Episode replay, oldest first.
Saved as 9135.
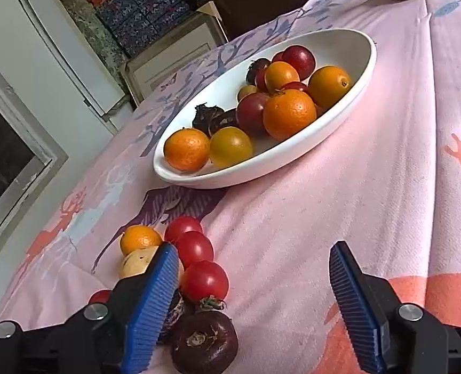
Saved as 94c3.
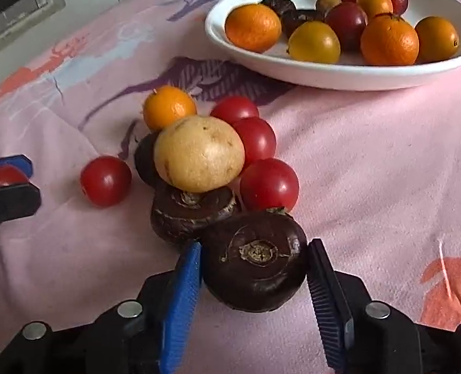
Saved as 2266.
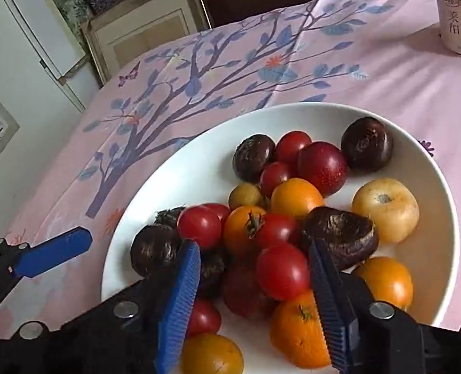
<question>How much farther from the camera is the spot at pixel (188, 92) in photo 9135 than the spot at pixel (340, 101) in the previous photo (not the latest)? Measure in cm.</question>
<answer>41.8 cm</answer>
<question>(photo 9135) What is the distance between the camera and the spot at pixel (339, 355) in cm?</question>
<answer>12.8 cm</answer>
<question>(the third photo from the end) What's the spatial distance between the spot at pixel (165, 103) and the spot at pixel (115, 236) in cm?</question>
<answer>38.2 cm</answer>
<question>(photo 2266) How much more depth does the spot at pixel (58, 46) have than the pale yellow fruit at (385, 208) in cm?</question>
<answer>111.2 cm</answer>
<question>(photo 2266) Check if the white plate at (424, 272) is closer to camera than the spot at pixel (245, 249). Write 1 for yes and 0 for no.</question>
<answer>1</answer>
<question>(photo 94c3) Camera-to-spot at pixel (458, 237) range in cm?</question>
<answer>12.7 cm</answer>
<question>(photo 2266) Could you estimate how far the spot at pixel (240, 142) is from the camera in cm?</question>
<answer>30.0 cm</answer>
